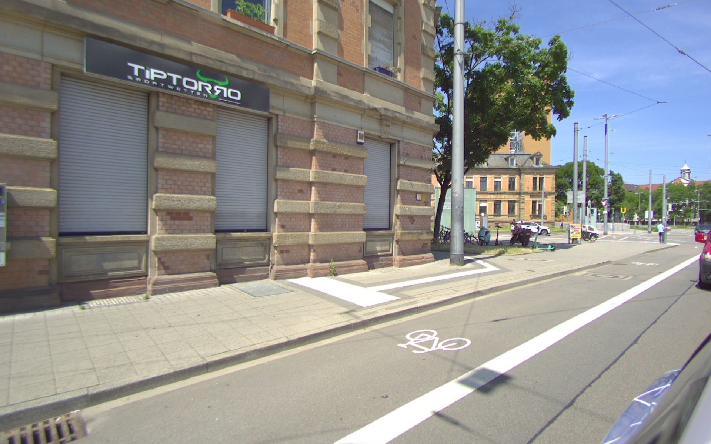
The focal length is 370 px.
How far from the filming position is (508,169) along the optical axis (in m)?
67.3

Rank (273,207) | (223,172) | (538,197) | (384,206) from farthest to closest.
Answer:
(538,197) → (384,206) → (273,207) → (223,172)

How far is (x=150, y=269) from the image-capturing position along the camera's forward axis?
20.4ft

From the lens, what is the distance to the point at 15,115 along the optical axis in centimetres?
502

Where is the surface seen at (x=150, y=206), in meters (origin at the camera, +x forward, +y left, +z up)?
(6.20, 3.37, 0.19)

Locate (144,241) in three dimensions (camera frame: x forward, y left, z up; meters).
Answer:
(6.19, 3.47, -0.38)

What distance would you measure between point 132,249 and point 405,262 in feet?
21.5

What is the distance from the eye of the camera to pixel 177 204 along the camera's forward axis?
6329 millimetres

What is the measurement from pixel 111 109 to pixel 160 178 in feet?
4.21

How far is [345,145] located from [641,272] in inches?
380

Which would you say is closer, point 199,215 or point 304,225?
point 199,215

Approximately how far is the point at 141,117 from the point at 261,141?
226cm

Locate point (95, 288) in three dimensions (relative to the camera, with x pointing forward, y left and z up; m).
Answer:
(5.70, 3.96, -1.06)

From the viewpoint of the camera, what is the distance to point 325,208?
27.3 feet

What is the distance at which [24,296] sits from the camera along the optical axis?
16.4 ft

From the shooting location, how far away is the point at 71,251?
5.53 metres

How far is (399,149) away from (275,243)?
4.48 m

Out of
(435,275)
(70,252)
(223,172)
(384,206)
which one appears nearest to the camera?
(70,252)

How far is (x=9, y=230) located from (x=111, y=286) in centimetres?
149

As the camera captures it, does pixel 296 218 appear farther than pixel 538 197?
No

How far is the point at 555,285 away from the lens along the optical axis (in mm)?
8582

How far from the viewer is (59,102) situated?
17.6 ft

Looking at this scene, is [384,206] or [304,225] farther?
[384,206]
